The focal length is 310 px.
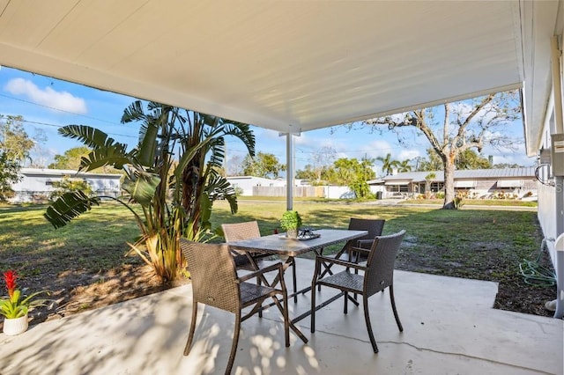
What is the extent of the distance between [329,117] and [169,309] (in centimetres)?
349

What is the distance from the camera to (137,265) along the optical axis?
4.83 m

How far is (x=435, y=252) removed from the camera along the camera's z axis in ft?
19.7

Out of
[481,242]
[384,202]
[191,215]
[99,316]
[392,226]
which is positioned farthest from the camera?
[384,202]

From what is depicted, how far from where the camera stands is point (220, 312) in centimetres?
307

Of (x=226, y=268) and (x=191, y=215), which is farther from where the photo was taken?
(x=191, y=215)

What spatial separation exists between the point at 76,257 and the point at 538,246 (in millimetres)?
8386

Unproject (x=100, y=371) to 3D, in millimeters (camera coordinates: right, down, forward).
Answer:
(-1190, 1207, 2068)

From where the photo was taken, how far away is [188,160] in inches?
151

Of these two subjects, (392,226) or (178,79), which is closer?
(178,79)

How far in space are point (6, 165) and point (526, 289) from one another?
6.56 meters

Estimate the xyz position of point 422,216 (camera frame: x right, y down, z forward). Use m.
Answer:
(4.11, 0.86, 9.20)

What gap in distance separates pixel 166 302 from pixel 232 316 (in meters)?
0.82

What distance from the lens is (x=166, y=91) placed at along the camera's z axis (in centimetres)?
361

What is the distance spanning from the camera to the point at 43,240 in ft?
17.5

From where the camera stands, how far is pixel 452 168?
985 cm

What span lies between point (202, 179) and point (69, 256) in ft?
8.81

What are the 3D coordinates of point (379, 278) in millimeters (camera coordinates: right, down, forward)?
(763, 715, 2467)

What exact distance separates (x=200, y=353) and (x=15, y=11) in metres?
2.58

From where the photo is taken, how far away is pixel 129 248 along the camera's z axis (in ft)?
18.4

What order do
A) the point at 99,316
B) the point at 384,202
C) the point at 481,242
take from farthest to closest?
the point at 384,202 → the point at 481,242 → the point at 99,316

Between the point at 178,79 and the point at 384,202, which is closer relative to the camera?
the point at 178,79

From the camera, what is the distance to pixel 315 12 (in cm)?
207
